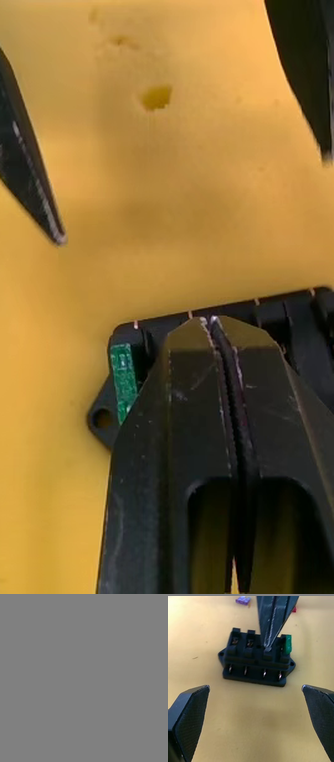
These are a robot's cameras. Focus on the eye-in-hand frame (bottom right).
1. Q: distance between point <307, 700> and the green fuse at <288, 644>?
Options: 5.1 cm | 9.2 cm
5.1 cm
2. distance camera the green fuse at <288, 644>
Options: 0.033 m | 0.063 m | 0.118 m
0.118 m
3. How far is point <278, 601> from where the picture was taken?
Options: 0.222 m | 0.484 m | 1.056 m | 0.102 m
0.102 m
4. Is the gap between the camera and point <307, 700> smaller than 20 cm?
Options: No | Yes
Yes
